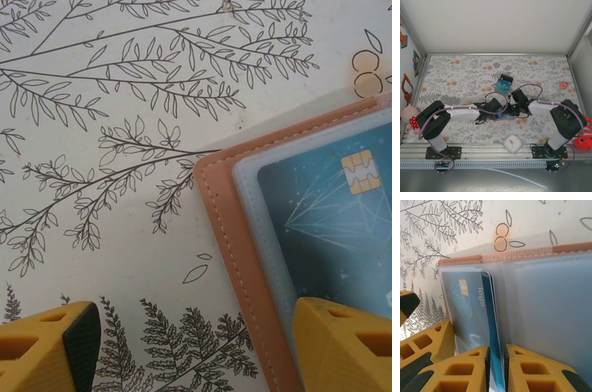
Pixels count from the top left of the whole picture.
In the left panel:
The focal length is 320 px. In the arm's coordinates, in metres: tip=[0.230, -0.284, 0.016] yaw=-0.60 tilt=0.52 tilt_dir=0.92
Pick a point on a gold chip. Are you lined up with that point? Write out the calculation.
Gold chip: at (361, 172)
Going straight down, the gripper lands at: (195, 307)
Gap right in the picture ≈ 0.049 m
Gap up in the picture ≈ 0.041 m
Picture right, in the arm's axes = (cos(yaw), sin(yaw)) = (cos(-0.60), sin(-0.60)) = (0.825, -0.565)
Picture up, in the arm's axes = (-sin(yaw), cos(yaw)) = (0.565, 0.825)
Move = gap right × picture right + gap up × picture up = 0.049 × (0.825, -0.565) + 0.041 × (0.565, 0.825) = (0.064, 0.006) m
Goal = tip + move = (0.230, -0.284) + (0.064, 0.006) = (0.294, -0.278) m
Distance to move = √(0.064² + 0.006²) = 0.064 m
Lined up (within 0.02 m)? 0.064 ≥ 0.02, so no
